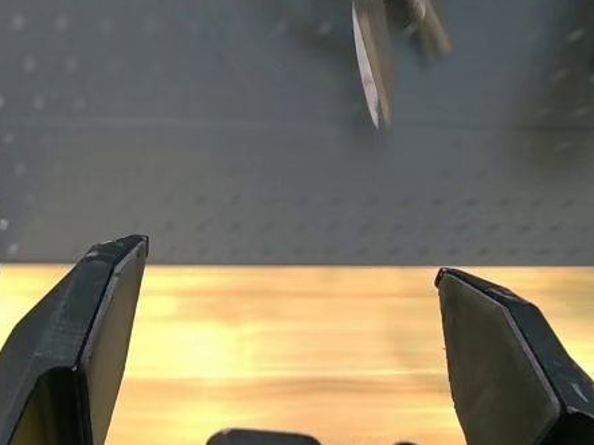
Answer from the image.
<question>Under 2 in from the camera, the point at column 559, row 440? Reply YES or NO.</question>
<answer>NO</answer>
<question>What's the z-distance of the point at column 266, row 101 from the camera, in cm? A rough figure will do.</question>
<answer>Estimated at 27 cm.</answer>
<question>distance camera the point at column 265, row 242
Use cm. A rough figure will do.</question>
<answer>33 cm.</answer>
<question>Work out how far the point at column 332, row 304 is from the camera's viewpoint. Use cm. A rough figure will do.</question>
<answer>Roughly 36 cm from the viewpoint.</answer>
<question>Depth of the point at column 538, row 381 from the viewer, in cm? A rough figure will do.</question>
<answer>That's 8 cm.</answer>
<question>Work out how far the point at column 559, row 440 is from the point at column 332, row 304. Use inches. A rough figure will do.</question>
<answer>About 11 in.</answer>
